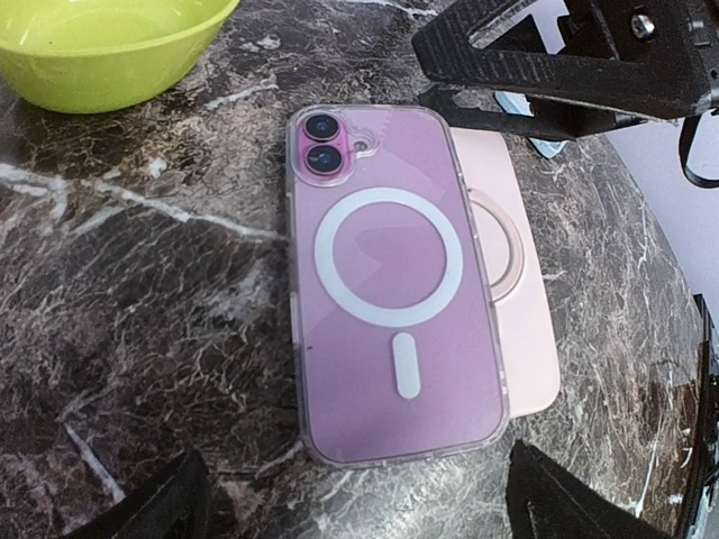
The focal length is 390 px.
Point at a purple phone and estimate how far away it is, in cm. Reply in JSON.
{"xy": [400, 376], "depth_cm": 12.6}
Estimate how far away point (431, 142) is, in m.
0.164
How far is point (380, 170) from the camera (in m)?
0.154
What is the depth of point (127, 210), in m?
0.123
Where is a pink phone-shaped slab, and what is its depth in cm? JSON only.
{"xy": [528, 343], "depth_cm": 15.2}
